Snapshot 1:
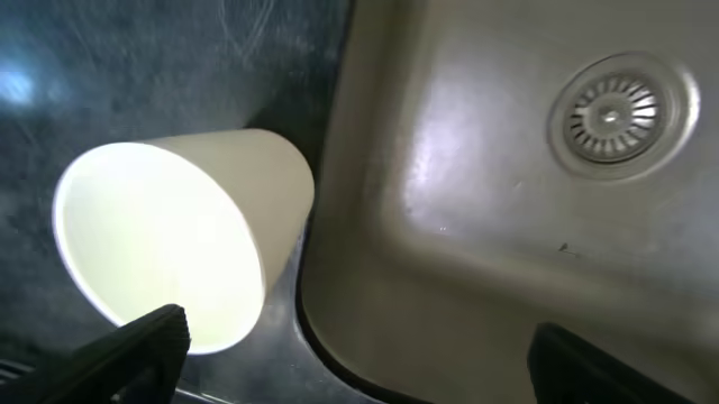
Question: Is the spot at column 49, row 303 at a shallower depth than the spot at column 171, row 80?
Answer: no

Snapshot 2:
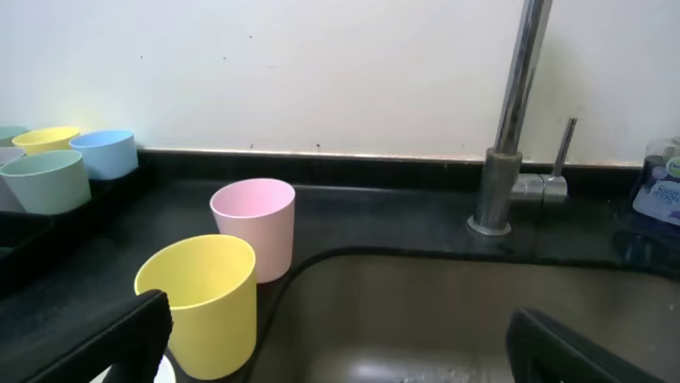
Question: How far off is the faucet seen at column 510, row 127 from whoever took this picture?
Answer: 35.7cm

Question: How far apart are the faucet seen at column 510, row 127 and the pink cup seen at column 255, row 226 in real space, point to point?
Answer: 27.3cm

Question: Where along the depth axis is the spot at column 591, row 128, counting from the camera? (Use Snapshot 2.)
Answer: 45.2cm

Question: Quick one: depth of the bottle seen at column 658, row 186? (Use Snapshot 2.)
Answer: 39.2cm

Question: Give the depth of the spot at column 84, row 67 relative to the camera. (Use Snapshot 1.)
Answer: 18.5cm

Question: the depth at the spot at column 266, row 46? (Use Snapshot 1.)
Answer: 16.7cm

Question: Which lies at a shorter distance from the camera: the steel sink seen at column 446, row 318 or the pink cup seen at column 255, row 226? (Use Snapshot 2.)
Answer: the pink cup

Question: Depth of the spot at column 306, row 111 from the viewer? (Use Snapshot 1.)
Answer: 17.7cm

